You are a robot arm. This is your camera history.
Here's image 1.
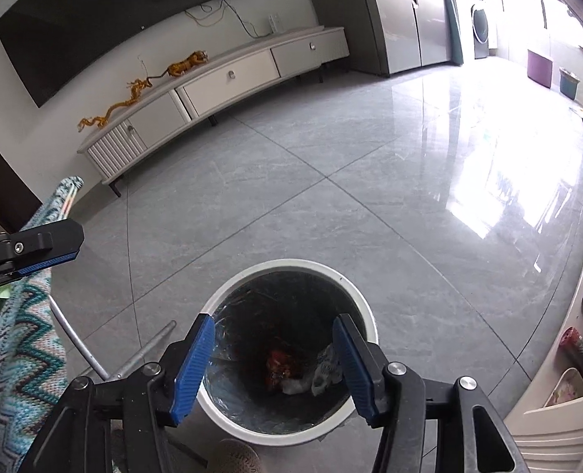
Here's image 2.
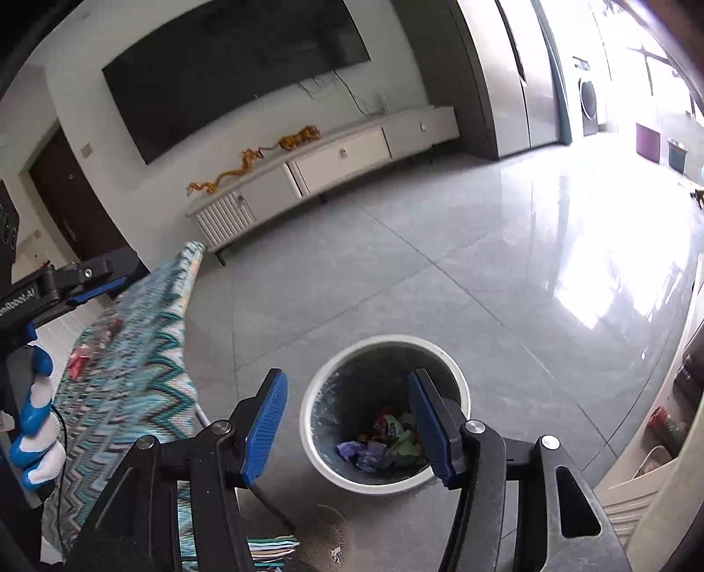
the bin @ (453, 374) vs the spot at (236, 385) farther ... the spot at (236, 385)
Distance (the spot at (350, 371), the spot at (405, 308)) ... 0.42 m
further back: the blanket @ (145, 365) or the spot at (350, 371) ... the spot at (350, 371)
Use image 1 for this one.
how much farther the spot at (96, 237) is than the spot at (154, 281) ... 0.32 m
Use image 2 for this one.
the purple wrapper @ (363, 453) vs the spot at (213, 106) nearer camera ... the purple wrapper @ (363, 453)
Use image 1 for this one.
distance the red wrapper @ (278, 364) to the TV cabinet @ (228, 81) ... 1.44 m
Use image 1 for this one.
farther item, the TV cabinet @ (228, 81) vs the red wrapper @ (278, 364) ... the TV cabinet
